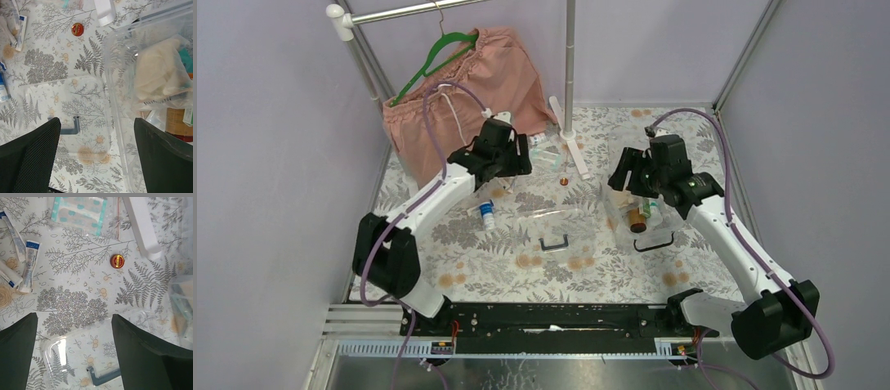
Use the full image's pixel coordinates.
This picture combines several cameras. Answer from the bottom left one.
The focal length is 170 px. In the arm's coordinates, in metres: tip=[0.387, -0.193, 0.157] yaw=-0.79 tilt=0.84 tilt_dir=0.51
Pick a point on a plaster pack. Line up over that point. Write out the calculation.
Plaster pack: at (79, 209)
Where the gripper would land: (50, 300)
Offset right in the image ≈ 0.049 m
Offset up in the image ≈ 0.154 m
Image right, in the arm's axes = (cos(yaw), sin(yaw)) = (cos(-0.79), sin(-0.79)) = (0.704, -0.710)
Image up, in the arm's axes = (-sin(yaw), cos(yaw)) = (0.710, 0.704)
Move = offset right × image right + offset up × image up = 0.049 × (0.704, -0.710) + 0.154 × (0.710, 0.704) = (0.144, 0.074) m
New position = tip + move = (0.387, -0.193) + (0.144, 0.074) = (0.531, -0.119) m
Distance to move = √(0.144² + 0.074²) = 0.162 m
Lined up before moving (within 0.02 m)? 0.162 ≥ 0.02, so no
